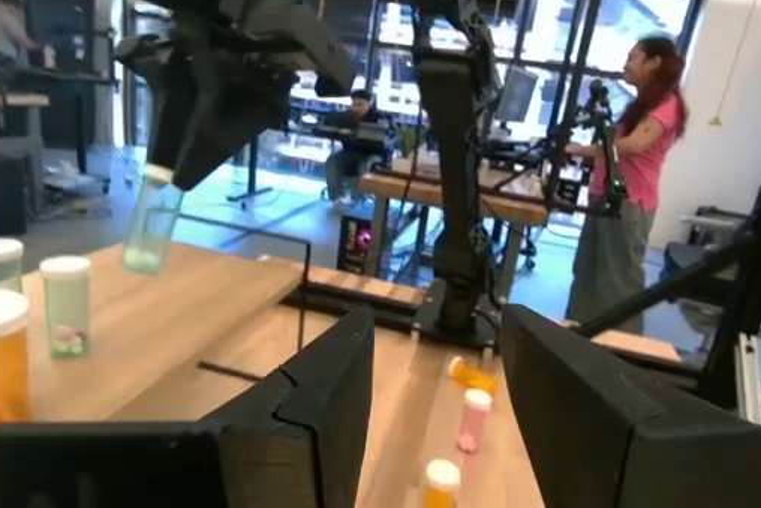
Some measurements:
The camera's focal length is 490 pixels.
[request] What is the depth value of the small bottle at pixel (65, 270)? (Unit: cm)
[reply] 29.4 centimeters.
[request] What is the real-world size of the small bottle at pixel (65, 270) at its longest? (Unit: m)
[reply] 0.065 meters.
